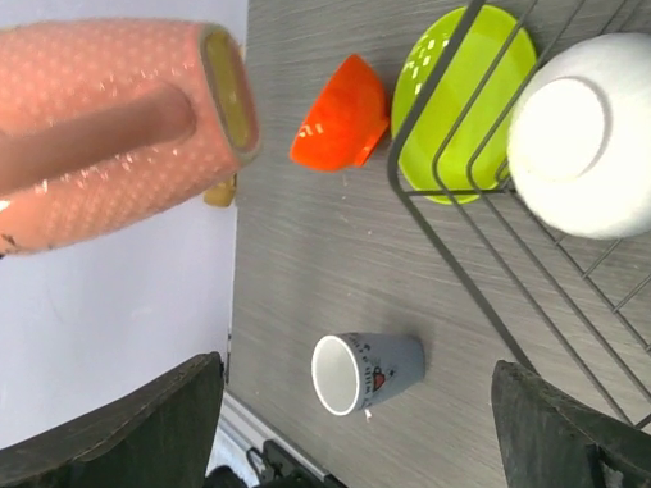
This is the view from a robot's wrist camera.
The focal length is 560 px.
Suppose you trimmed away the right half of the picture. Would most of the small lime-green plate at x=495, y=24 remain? no
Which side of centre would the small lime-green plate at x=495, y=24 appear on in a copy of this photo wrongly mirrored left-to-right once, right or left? left
